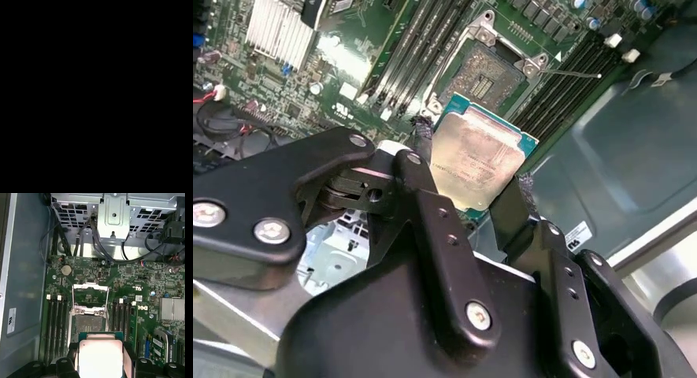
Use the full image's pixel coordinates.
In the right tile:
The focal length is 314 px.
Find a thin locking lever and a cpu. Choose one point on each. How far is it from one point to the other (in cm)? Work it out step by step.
Thin locking lever: at (579, 72), depth: about 25.8 cm
Cpu: at (478, 157), depth: about 14.1 cm
Offset in the image plane: about 12.7 cm
Depth offset = 25.8 - 14.1 = 11.7 cm
Straight-line distance = sqrt(offset in the image plane^2 + depth offset^2) = sqrt(12.7^2 + 11.7^2) = 17.3 cm
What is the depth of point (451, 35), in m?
0.243
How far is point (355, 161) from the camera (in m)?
0.097
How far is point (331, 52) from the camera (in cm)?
25.7
